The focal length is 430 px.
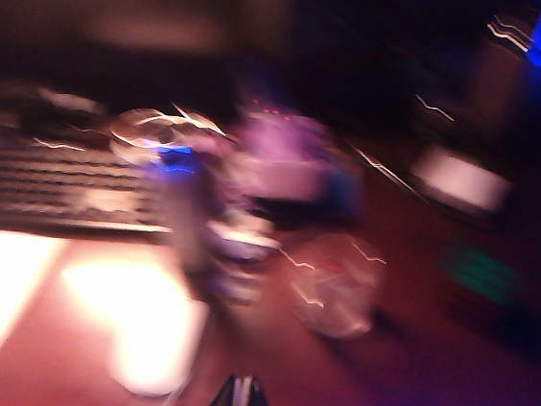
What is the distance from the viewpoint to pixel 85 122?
0.793 meters

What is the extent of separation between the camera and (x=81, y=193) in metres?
0.655

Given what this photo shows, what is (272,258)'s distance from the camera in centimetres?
57.4

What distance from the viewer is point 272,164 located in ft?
1.920

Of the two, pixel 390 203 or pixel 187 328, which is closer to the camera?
pixel 187 328

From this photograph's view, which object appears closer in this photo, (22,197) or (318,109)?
(22,197)

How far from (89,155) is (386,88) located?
1.719 ft

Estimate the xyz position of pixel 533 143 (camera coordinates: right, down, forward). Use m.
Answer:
(0.442, -0.100, 0.722)

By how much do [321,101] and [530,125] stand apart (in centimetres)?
35.1

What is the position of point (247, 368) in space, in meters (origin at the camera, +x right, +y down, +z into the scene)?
(-0.024, 0.177, 0.466)

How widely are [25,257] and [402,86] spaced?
0.660 meters

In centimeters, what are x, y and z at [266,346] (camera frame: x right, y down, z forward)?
(-0.5, 15.9, 48.4)

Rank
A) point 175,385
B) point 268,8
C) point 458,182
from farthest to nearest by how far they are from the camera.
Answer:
point 268,8, point 458,182, point 175,385

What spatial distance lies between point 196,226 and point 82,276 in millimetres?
177

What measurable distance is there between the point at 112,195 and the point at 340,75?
1.425 ft

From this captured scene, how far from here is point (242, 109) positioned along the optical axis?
80.8 centimetres

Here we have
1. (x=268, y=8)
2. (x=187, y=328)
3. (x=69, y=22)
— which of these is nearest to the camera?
(x=187, y=328)

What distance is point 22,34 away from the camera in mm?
771

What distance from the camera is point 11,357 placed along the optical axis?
491 millimetres

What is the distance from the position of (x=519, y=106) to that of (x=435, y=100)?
0.143 meters

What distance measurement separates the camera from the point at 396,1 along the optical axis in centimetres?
68.4

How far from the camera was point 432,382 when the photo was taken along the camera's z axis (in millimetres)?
442
